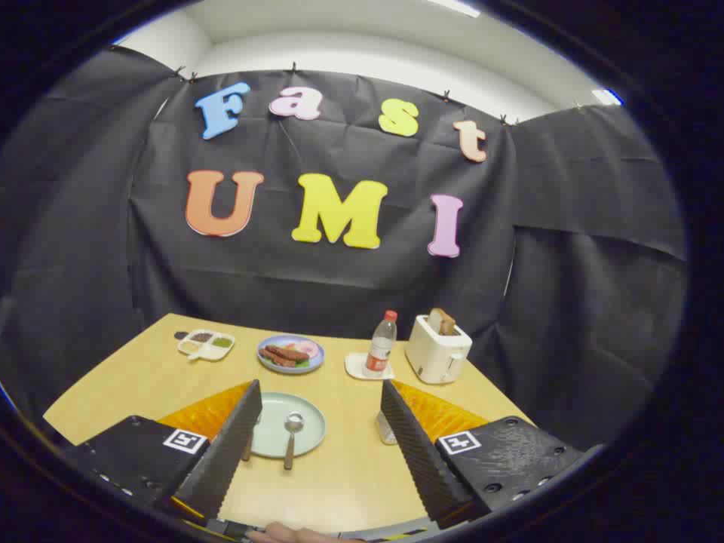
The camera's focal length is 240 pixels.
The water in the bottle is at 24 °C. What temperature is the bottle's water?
24 °C
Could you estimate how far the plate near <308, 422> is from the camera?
The distance between the lens and the plate near <308, 422> is 15.7 inches.
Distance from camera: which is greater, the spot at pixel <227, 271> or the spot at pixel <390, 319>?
In terms of distance to the camera, between the spot at pixel <227, 271> and the spot at pixel <390, 319> the larger belongs to the spot at pixel <227, 271>.
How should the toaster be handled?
By its sides, avoiding the hot slots
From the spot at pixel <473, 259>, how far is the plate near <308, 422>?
The estimated distance from the plate near <308, 422> to the spot at pixel <473, 259> is 38.4 inches.
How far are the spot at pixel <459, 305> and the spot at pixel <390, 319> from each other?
distance from the spot at pixel <459, 305> to the spot at pixel <390, 319> is roughly 23.4 inches
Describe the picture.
Two gripper jaws reach over a light wooden table set with plates, food, a bottle and a toaster, in front of a black curtain with colourful letters.
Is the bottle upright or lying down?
Upright
